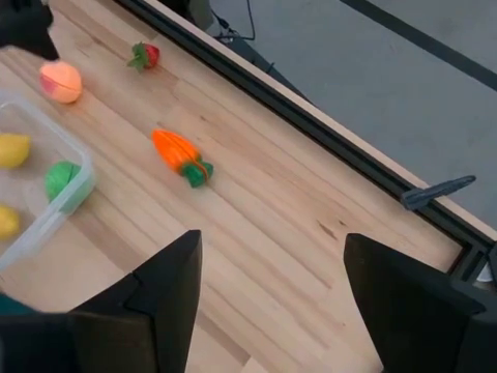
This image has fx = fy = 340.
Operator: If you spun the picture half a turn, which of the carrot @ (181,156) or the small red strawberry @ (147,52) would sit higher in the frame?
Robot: The carrot.
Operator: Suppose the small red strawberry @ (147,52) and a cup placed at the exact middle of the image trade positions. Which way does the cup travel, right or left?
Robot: Left.
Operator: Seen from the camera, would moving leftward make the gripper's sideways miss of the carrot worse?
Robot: No.
